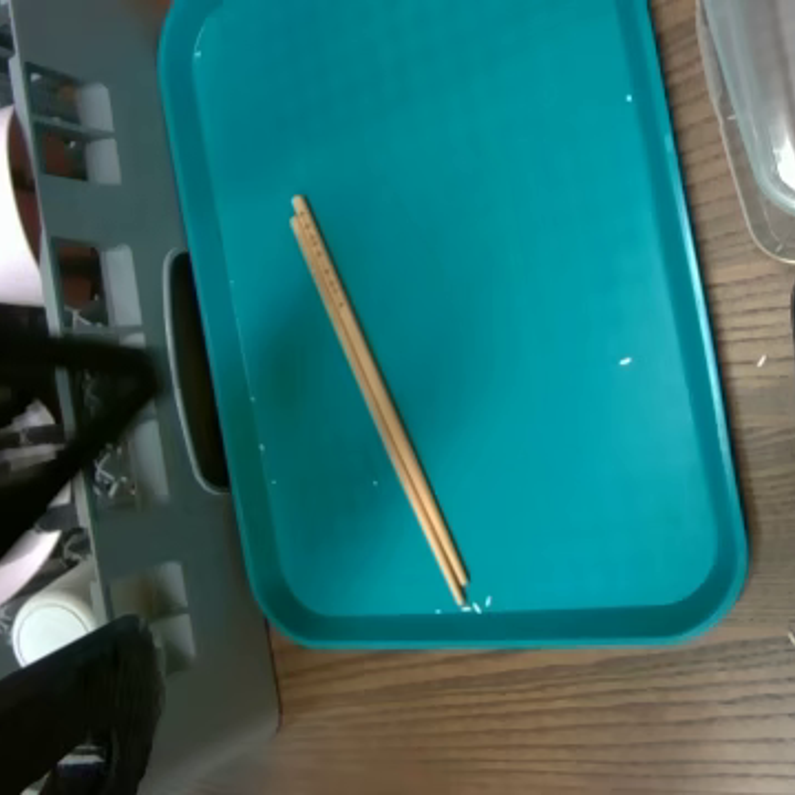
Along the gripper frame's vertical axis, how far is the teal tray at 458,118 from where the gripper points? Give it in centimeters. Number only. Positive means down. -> -4.8
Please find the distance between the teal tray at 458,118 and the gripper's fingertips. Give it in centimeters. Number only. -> 32.4
